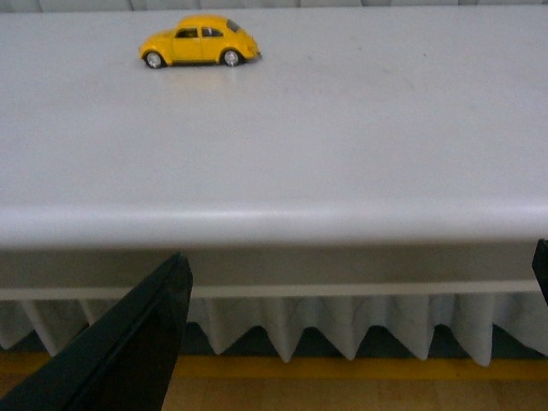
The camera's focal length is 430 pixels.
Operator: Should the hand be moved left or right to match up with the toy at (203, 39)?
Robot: left
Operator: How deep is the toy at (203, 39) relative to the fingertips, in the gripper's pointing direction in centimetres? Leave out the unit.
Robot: 37.2
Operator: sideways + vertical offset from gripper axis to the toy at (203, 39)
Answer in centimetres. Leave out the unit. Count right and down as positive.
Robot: -12.0, 4.4
